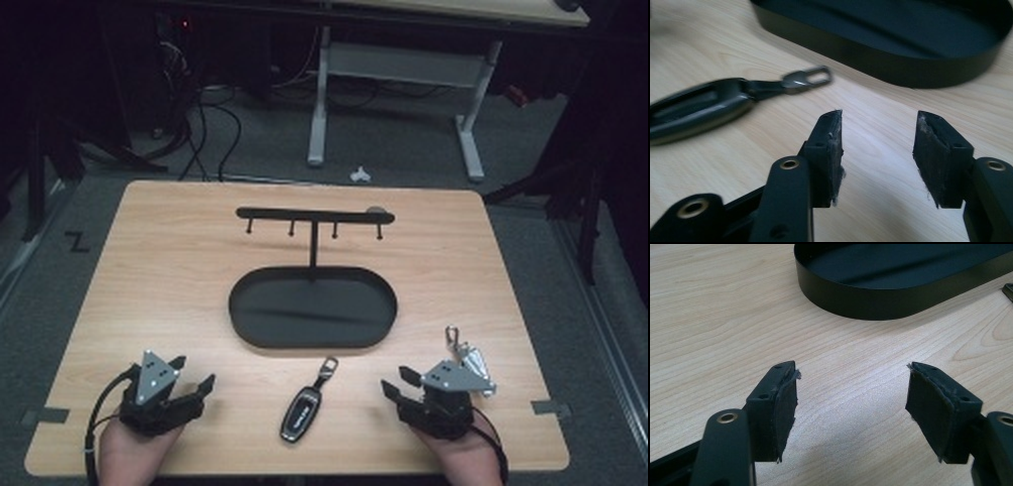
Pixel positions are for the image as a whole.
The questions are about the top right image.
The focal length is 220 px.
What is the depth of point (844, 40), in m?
0.181
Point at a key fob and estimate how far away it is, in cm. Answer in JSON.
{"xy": [695, 114], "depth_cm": 15.5}
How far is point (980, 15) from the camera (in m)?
0.231
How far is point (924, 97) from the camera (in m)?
0.173
